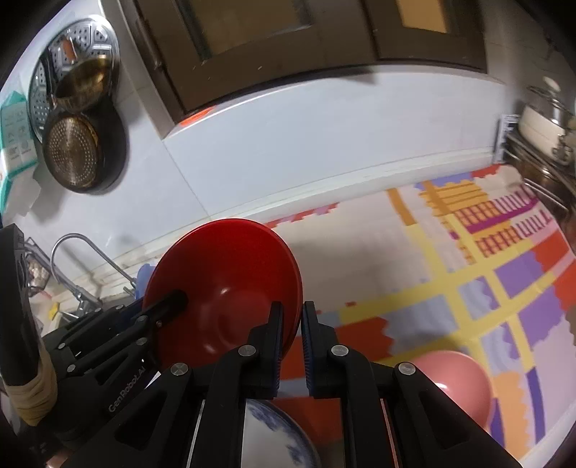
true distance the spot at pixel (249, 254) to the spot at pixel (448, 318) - 27 cm
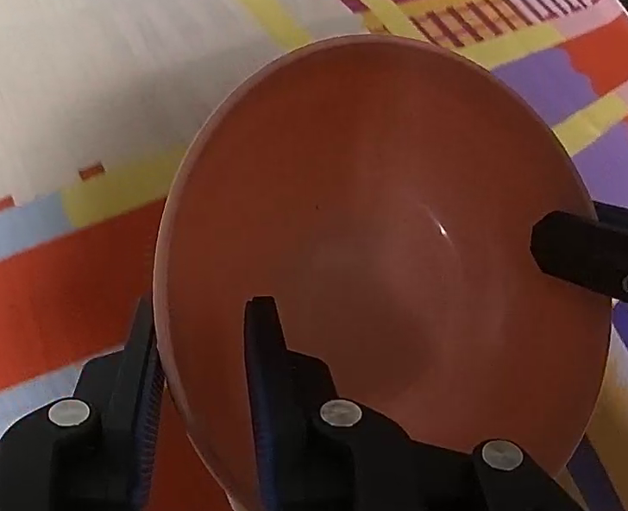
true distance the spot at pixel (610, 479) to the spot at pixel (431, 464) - 24 cm
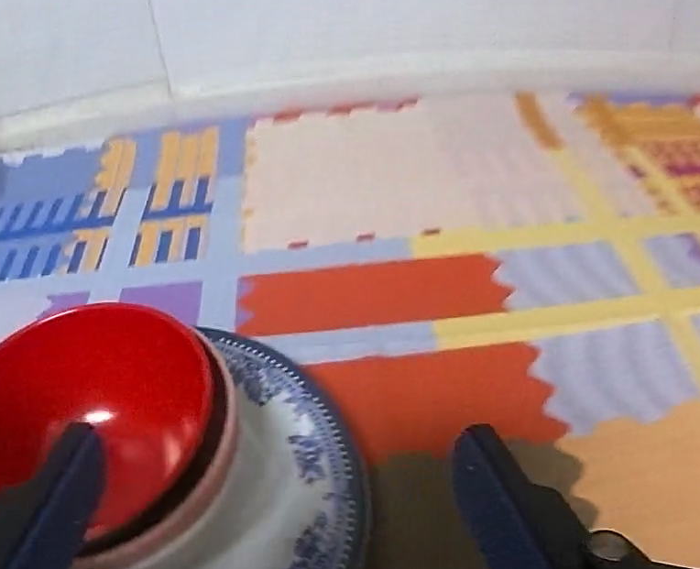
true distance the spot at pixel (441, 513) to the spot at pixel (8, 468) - 20 cm
